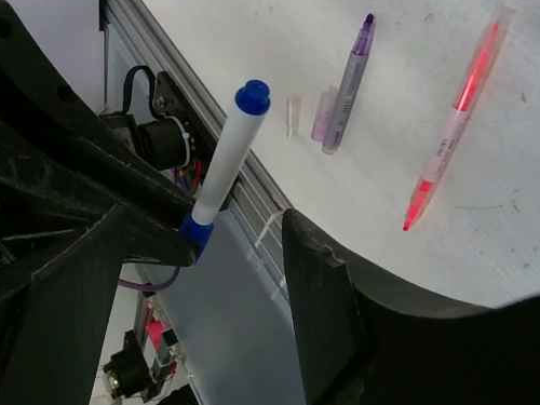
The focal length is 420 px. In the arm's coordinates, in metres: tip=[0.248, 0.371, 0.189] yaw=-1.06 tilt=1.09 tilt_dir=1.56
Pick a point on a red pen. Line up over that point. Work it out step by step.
Red pen: pixel (496, 31)
Where the gripper would land: (478, 134)
Gap right in the image ≈ -0.002 m
Gap up in the image ≈ 0.054 m
Image right, in the arm's axes = (cos(yaw), sin(yaw)) = (cos(-1.06), sin(-1.06)) = (0.489, -0.872)
Image up, in the arm's axes = (-sin(yaw), cos(yaw)) = (0.872, 0.489)
Move = gap right × image right + gap up × image up = -0.002 × (0.489, -0.872) + 0.054 × (0.872, 0.489) = (0.046, 0.028) m
New position = tip + move = (0.248, 0.371) + (0.046, 0.028) = (0.294, 0.399) m
Distance to move = √(0.046² + 0.028²) = 0.054 m
Already lined up (within 0.02 m)? 0.054 ≥ 0.02, so no
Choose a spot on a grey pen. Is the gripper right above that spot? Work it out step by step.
Grey pen: pixel (354, 69)
Where the gripper would land: (478, 134)
Gap right in the image ≈ -0.083 m
Gap up in the image ≈ 0.021 m
Image right, in the arm's axes = (cos(yaw), sin(yaw)) = (cos(-1.06), sin(-1.06)) = (0.489, -0.872)
Image up, in the arm's axes = (-sin(yaw), cos(yaw)) = (0.872, 0.489)
Move = gap right × image right + gap up × image up = -0.083 × (0.489, -0.872) + 0.021 × (0.872, 0.489) = (-0.022, 0.083) m
New position = tip + move = (0.248, 0.371) + (-0.022, 0.083) = (0.226, 0.454) m
Distance to move = √((-0.022)² + 0.083²) = 0.086 m
Lined up (within 0.02 m)? 0.086 ≥ 0.02, so no
